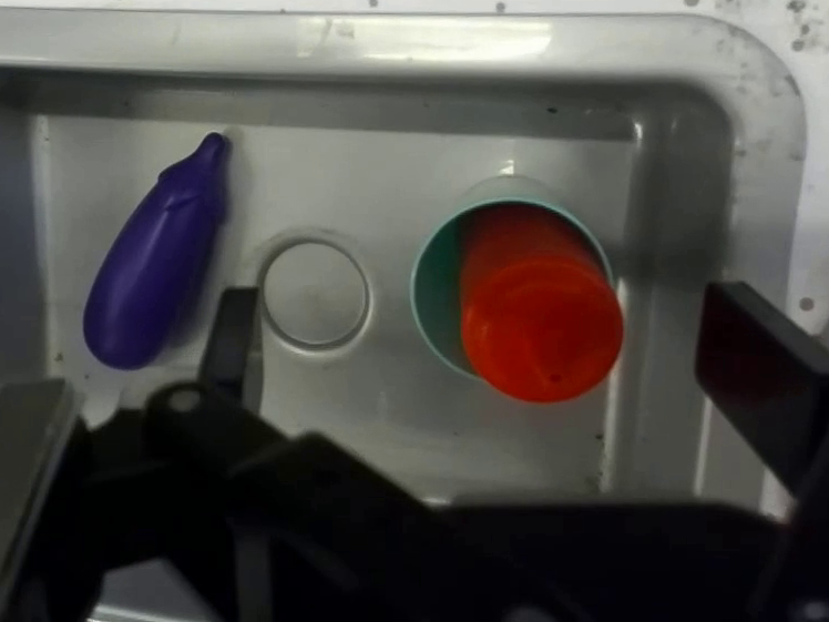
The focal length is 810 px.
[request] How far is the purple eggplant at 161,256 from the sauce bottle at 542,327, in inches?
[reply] around 6.3 in
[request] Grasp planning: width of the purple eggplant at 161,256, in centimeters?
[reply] around 3.3 cm
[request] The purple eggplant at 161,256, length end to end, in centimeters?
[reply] around 8.8 cm
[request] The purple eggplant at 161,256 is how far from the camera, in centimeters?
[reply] around 27.8 cm
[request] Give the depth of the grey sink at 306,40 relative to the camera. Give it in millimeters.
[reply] around 195 mm
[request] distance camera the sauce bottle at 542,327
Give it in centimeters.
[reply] around 15.4 cm
